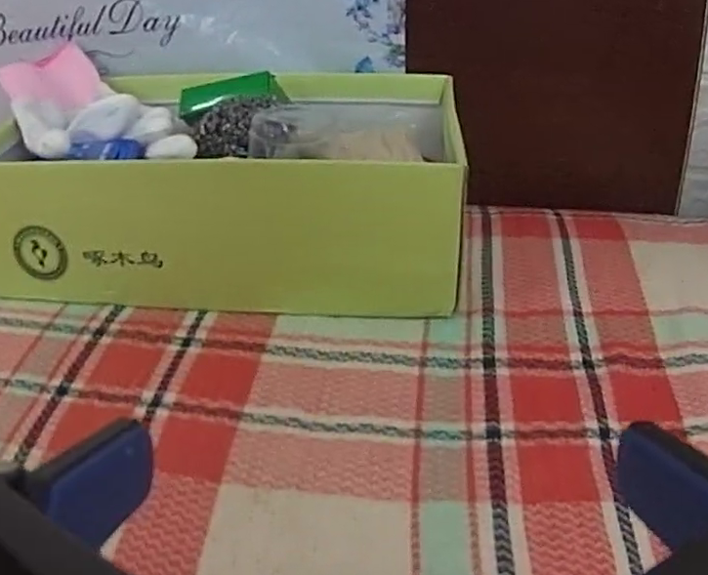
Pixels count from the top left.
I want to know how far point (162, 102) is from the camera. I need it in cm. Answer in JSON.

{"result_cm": 48.2}

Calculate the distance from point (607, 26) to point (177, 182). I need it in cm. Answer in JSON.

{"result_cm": 30.0}

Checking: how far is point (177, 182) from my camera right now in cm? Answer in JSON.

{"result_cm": 34.6}

